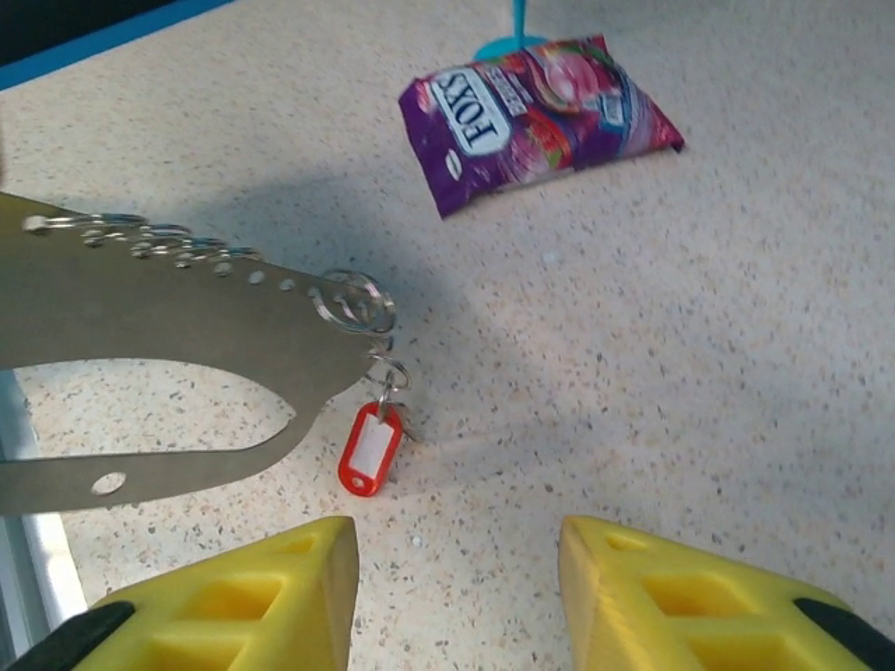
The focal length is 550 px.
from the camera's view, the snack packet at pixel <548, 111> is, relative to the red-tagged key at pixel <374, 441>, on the right.
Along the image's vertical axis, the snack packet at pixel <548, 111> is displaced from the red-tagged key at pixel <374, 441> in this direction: up.
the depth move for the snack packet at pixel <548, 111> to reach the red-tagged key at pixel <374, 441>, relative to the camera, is closer
